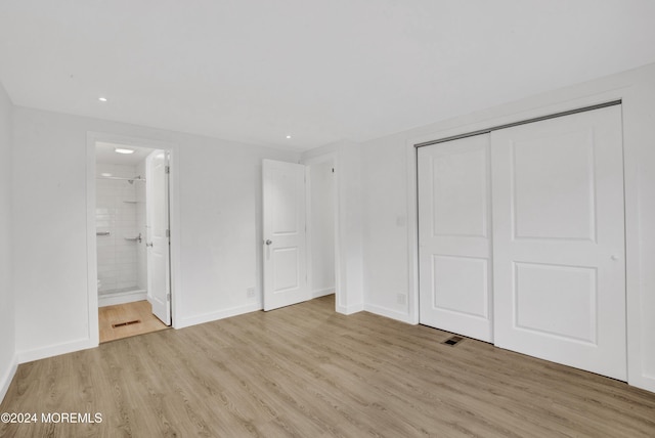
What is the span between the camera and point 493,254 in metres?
3.09

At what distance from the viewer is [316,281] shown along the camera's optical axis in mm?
5188

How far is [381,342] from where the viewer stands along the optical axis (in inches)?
129

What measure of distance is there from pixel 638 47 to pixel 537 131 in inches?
33.2

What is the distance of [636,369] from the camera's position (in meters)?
2.30

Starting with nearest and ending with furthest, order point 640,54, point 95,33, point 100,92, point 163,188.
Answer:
point 95,33 < point 640,54 < point 100,92 < point 163,188

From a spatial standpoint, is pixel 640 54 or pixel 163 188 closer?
pixel 640 54

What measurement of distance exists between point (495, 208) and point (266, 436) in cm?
271

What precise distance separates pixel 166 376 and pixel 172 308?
51.2 inches

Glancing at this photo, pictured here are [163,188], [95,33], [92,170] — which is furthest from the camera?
[163,188]

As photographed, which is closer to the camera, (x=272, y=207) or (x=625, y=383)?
(x=625, y=383)

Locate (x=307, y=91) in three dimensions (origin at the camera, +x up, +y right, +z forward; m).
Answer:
(1.07, -0.17, 2.64)

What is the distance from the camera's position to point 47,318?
2.97m

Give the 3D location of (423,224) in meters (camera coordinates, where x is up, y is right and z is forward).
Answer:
(-0.07, 1.13, 3.72)

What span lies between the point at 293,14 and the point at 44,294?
3321 millimetres

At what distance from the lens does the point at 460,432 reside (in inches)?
73.2

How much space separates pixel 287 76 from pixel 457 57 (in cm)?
121

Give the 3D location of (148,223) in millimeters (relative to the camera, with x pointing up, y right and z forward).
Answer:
(-68, -2630, 4645)

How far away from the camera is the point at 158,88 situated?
8.35ft

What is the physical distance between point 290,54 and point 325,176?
3.41 meters

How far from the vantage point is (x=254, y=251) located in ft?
14.6

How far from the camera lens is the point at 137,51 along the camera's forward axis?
6.53 feet

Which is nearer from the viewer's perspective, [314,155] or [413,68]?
[413,68]
